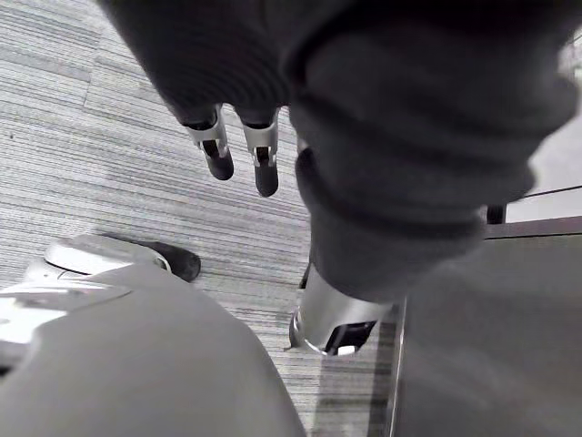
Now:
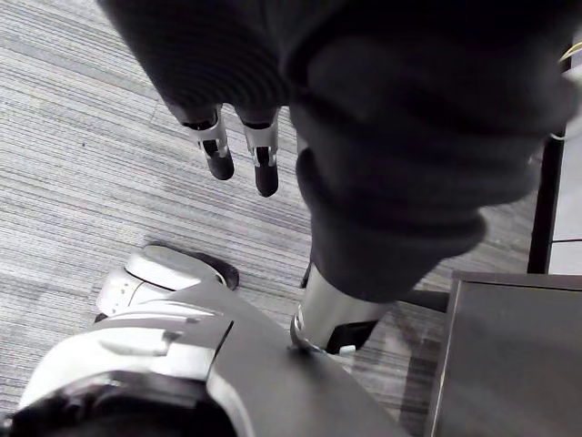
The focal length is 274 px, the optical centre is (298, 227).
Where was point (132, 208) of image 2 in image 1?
[73, 200]
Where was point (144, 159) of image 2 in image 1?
[80, 147]
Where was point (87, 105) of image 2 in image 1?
[11, 92]
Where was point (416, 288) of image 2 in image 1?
hidden
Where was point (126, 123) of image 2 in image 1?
[57, 109]
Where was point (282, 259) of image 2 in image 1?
[245, 241]
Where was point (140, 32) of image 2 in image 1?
on the gripper
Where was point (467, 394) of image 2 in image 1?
[425, 350]
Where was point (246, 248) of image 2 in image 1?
[206, 233]
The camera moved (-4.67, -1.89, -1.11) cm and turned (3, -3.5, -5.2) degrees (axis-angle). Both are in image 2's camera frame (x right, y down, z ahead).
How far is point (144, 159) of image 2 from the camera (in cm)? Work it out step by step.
Same point in image 1: (80, 147)
Lens distortion: small
Corrected for the turn = (80, 147) rotated by (-3, 3.5, 5.2) degrees = (116, 148)
Parallax in x = 116 - 144 = -28 px
Pixels from centre = 116 - 298 = -182 px
Depth = (focal length · move right - pixels from centre · move ahead) / parallax = (274 · (-4.67) - (-182) · (-1.11)) / (-28) = (-1279.58 - 202.02) / (-28) = -1481.6 / (-28) = 52.9 cm
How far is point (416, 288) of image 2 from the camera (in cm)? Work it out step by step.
Same point in image 1: hidden, so can't triangulate
Depth by eye ≈ 67.4 cm
